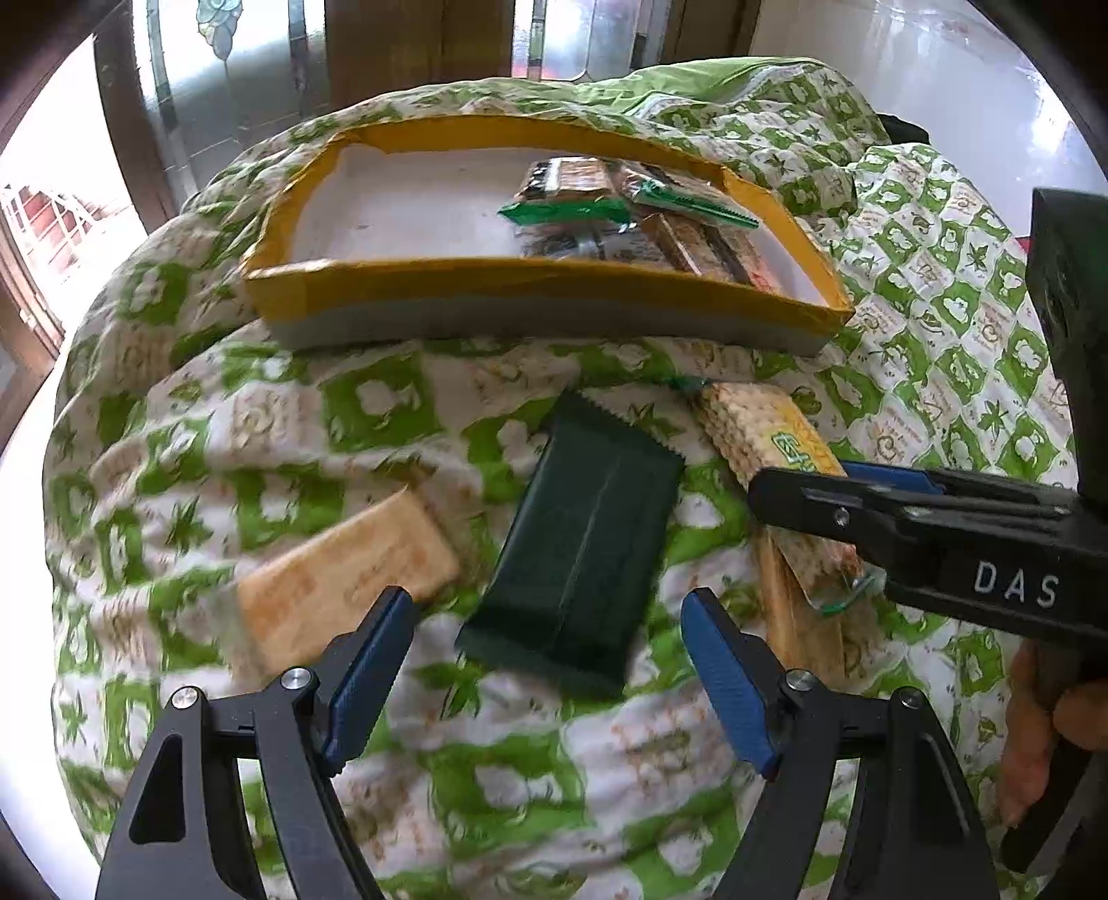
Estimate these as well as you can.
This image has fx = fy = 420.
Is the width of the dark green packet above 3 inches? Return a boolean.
False
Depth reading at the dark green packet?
Approximately 5.0 inches.
